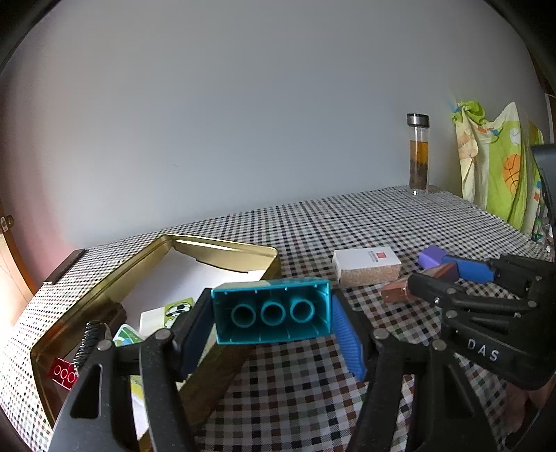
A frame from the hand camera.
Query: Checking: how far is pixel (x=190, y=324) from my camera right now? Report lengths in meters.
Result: approximately 0.079 m
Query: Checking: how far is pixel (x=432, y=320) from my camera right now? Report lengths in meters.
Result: approximately 0.150 m
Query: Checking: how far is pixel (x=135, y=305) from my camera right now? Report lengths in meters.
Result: approximately 0.215 m
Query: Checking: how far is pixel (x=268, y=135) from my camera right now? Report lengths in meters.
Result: approximately 0.406 m
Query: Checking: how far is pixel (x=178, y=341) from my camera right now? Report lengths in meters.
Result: approximately 0.068 m
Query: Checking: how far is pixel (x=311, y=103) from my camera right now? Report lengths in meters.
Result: approximately 0.383 m
